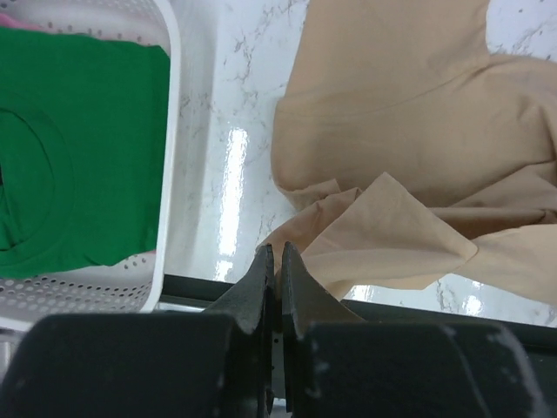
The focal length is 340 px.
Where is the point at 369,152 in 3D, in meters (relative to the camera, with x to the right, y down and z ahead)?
(0.099, -0.067, 0.394)

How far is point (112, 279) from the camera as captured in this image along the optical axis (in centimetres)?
41.6

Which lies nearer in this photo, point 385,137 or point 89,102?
point 89,102

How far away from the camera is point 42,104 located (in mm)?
306

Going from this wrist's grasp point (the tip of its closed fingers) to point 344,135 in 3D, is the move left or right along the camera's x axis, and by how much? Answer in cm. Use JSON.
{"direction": "right", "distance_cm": 7.1}

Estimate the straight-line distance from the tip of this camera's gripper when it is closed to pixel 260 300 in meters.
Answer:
0.061

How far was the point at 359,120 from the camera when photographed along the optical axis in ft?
1.267

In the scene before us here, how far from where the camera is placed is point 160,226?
0.320m

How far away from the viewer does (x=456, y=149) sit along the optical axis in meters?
0.392

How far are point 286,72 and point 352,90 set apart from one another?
7.5cm

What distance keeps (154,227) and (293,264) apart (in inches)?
10.68

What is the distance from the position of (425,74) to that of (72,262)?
42.5 cm

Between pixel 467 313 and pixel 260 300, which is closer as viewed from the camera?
pixel 260 300

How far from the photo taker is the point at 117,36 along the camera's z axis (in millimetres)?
361

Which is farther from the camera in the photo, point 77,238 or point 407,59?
point 407,59

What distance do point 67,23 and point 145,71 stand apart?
4.99 inches

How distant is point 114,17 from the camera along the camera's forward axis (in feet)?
1.162

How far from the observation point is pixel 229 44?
1.213ft

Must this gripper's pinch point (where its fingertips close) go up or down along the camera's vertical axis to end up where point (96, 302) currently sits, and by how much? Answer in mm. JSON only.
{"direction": "down", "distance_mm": 88}

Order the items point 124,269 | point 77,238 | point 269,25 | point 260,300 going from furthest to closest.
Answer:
point 124,269
point 269,25
point 77,238
point 260,300

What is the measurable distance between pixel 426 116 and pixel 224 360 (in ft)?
1.334

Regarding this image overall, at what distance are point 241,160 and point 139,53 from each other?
147 mm

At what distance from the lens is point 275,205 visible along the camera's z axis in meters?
0.407

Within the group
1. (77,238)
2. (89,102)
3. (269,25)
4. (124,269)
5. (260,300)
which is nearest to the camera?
(260,300)

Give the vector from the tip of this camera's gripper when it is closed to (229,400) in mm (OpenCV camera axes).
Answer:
(-5, 4, -109)

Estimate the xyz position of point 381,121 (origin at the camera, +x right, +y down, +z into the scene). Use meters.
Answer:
(0.112, -0.101, 0.386)

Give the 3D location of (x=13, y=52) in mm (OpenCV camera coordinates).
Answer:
(-234, -137, 293)
